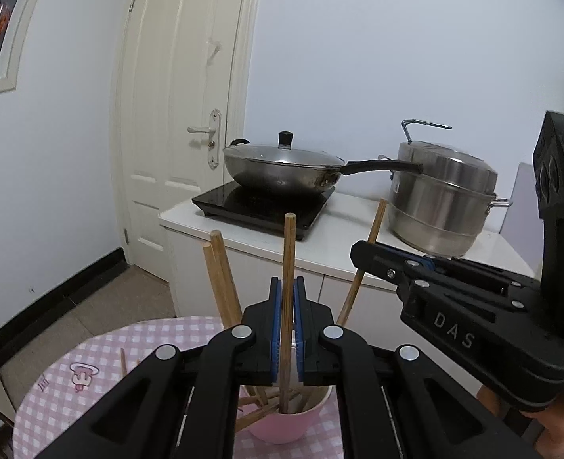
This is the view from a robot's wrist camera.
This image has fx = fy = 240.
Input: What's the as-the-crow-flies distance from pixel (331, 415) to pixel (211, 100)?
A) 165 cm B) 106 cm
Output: B)
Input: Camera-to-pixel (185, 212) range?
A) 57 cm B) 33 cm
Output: A)
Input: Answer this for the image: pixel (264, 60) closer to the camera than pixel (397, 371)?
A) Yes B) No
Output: B)
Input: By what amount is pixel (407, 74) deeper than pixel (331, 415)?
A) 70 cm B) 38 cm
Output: B)
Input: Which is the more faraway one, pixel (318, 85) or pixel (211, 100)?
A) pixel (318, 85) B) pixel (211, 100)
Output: B)
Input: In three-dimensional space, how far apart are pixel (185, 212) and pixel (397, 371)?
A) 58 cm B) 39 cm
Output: A)
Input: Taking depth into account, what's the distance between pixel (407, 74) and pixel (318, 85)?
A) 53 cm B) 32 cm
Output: B)
